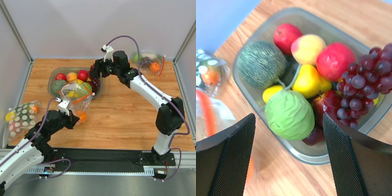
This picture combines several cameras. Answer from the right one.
| fingertip-to-dark green squash at (261,63) lateral offset | Left by 6.4 centimeters |
| fingertip advance needed to reach the dark green squash at (261,63) | 20.0 centimeters |
| claw tip to the light green round fruit at (288,114) distance | 10.7 centimeters |
